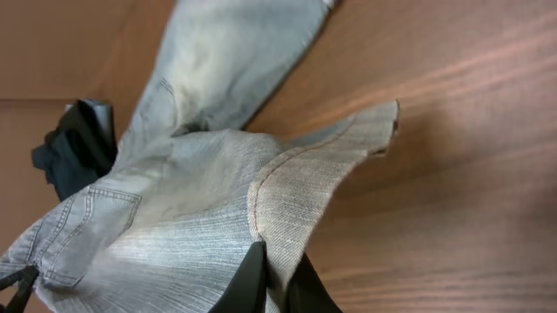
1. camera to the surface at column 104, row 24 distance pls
0.615 meters
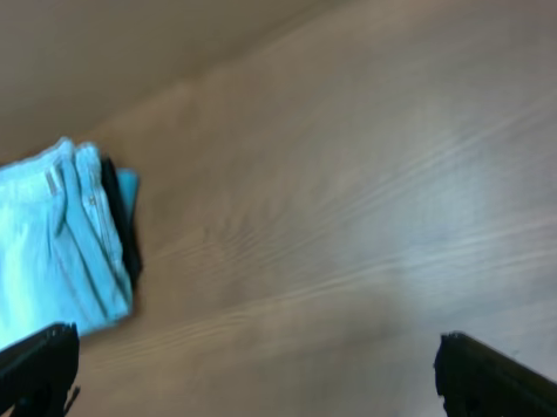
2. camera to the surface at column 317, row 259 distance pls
0.491 meters
